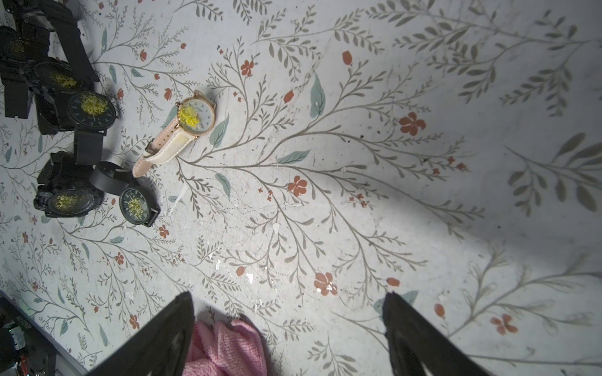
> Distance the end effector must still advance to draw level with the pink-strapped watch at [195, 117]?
About 13.0 centimeters, forward only.
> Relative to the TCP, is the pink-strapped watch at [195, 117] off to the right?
No
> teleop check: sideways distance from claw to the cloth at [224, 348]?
From here, 5.9 centimeters to the left.
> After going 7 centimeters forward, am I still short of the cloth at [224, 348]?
No
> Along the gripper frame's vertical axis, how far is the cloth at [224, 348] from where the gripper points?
Shift 11.3 centimeters down.
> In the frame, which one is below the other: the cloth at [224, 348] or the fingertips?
In the frame, the cloth at [224, 348] is below the fingertips.
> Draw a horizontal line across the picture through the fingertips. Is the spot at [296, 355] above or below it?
In the picture, the spot at [296, 355] is below the fingertips.
